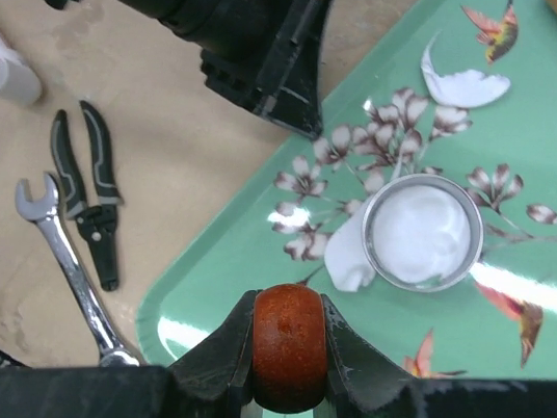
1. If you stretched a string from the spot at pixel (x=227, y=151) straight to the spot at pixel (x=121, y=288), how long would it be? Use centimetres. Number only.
15.4
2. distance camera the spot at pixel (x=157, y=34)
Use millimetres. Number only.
425
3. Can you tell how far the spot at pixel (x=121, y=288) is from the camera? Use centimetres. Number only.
40.3
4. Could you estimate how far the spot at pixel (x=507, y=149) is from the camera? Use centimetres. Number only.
33.4
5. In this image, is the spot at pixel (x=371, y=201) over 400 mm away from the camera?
No.
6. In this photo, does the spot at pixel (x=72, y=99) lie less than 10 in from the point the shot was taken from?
No.
